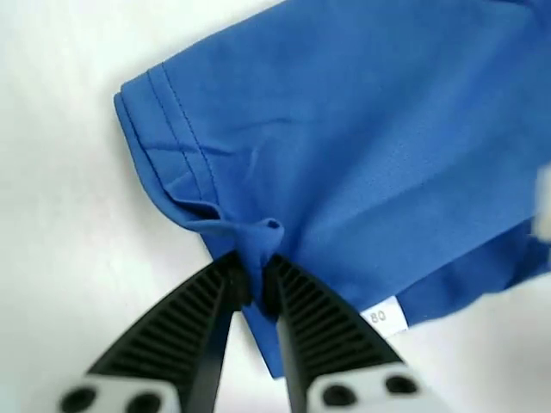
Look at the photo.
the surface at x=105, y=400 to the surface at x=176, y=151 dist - 4.9 inches
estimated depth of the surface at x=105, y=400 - 2.8 inches
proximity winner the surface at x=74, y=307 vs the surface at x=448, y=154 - the surface at x=448, y=154
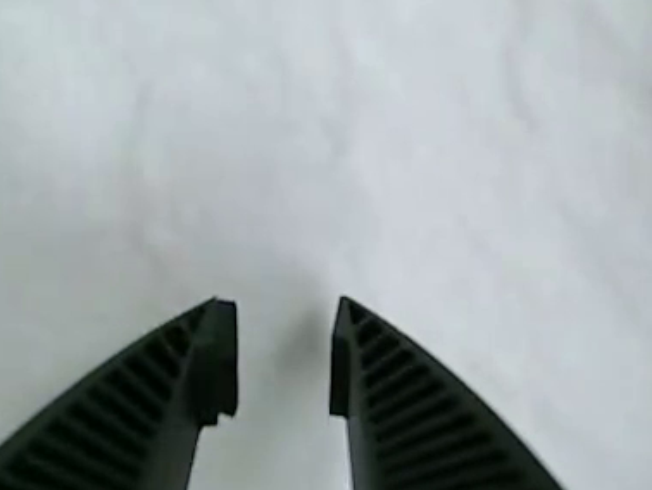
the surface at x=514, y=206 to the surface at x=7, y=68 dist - 3.8 inches
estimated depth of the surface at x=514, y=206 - 5.6 inches
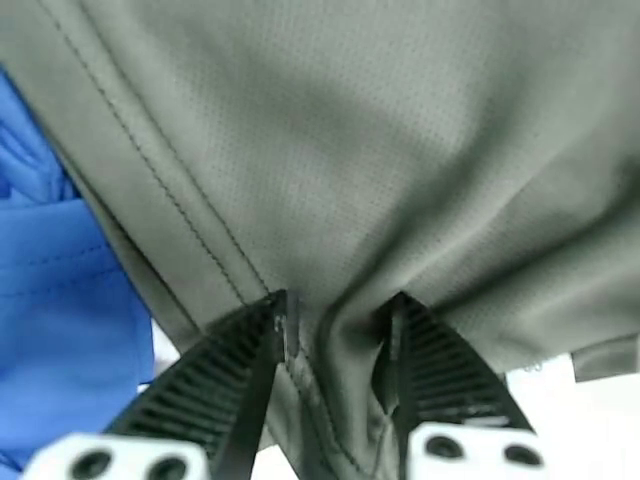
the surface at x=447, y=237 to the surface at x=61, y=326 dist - 4.1 inches
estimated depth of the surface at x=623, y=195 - 4.6 inches
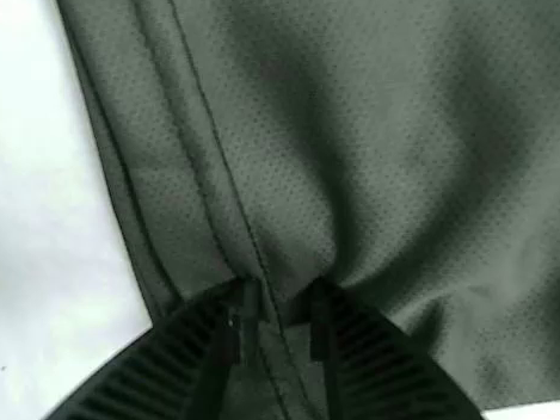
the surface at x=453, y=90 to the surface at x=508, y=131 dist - 0.6 inches
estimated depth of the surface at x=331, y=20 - 4.2 inches
